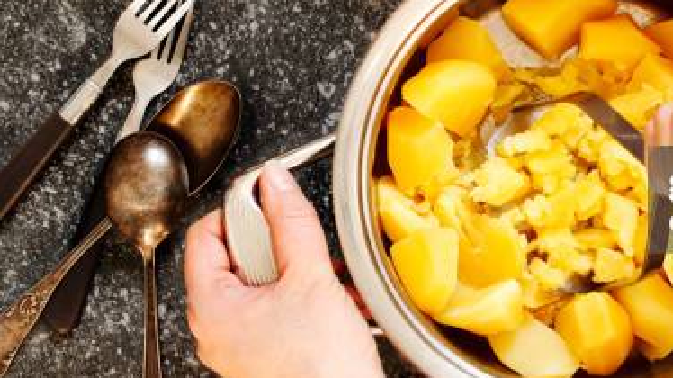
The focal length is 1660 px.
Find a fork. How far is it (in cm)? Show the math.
Position in the image: (94, 207)
Opposite edges: (54, 326), (191, 9)
Size in pixels = sqrt((191 - 54)^2 + (326 - 9)^2) = 345 px
Real size ≈ 18.6 cm
Distance from the camera = focal length * real size / size in pixels = 1660 * 18.6 / 345 = 89.5 cm
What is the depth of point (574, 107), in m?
0.85
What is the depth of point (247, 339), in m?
0.80
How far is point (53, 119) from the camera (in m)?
0.89
